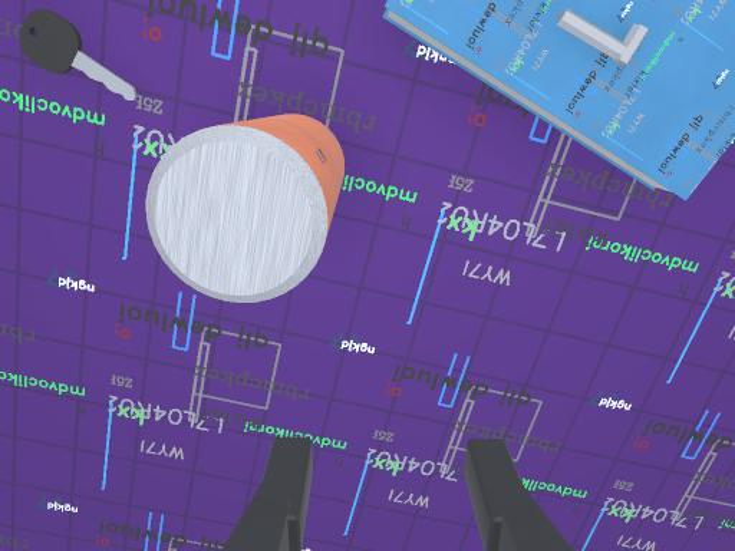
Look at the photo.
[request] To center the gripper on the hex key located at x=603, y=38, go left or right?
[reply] right
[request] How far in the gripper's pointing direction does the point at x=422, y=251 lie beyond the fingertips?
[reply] around 178 mm
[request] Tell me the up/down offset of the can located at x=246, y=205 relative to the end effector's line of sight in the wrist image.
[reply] 50 mm up
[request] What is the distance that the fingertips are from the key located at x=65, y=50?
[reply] around 254 mm
